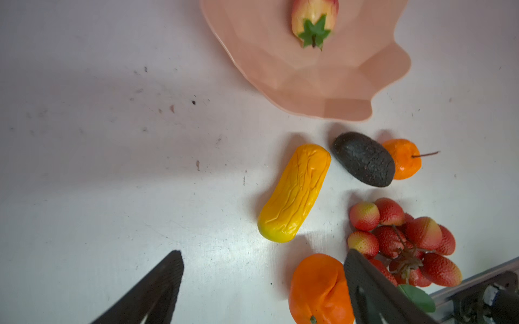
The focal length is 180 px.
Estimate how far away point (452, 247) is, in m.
0.233
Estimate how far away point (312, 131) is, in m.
0.255
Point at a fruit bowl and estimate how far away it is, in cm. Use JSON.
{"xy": [327, 83], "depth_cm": 24.1}
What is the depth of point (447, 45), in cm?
35.0
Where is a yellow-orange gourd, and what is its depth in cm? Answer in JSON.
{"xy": [285, 211], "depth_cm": 19.7}
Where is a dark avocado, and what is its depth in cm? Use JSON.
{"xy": [365, 158], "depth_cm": 23.1}
